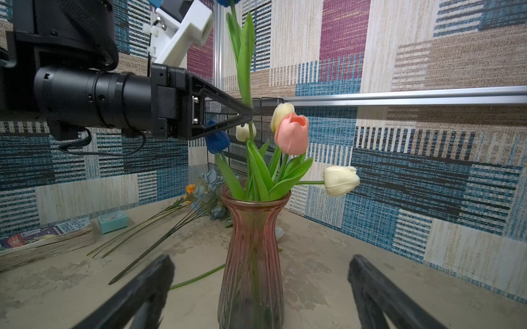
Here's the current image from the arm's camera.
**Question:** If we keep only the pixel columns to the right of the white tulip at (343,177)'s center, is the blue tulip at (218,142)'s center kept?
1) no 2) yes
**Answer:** 1

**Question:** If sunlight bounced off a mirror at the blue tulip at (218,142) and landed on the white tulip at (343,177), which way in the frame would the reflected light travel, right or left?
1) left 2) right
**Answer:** 2

